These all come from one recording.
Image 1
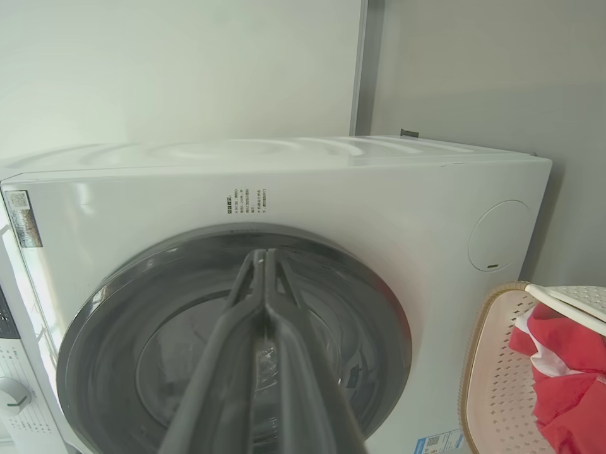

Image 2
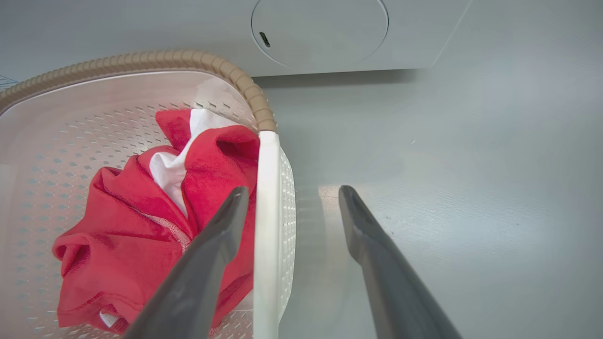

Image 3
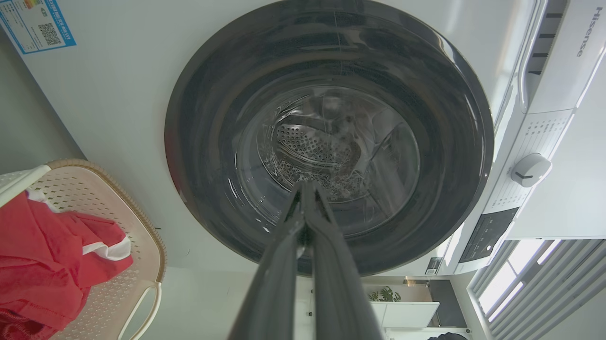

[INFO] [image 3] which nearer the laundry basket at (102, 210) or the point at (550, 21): point at (550, 21)
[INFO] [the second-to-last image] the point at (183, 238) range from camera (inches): 7.5
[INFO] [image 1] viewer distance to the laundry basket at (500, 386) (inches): 18.4
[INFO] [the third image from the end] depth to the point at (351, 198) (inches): 16.2
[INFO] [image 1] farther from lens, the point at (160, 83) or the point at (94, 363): point at (160, 83)
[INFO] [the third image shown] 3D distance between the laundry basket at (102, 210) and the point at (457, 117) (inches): 22.3
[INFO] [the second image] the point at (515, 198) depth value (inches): 8.9
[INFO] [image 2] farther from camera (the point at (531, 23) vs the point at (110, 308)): point at (531, 23)
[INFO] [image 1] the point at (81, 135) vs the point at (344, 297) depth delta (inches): 17.4
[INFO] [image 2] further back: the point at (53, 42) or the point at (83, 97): point at (53, 42)
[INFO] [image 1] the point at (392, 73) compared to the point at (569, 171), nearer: point at (569, 171)
